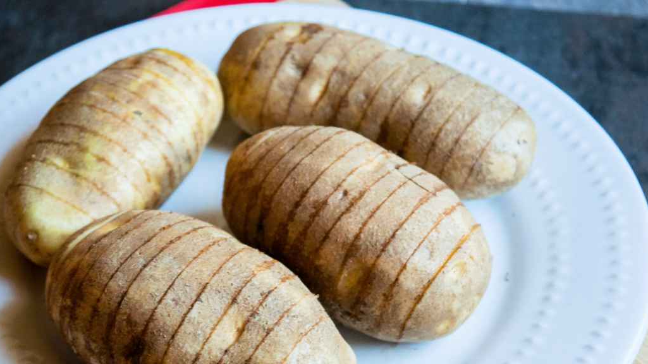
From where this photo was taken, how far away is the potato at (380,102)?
The potato at (380,102) sits about 38.1 centimeters away.
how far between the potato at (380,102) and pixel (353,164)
The distance is about 5.0 centimeters.
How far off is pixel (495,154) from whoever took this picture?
Roughly 36.9 centimeters from the viewpoint.
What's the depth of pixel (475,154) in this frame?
That's 36.8 centimeters.
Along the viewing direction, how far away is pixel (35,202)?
The camera is 34.9 centimeters from pixel (35,202).
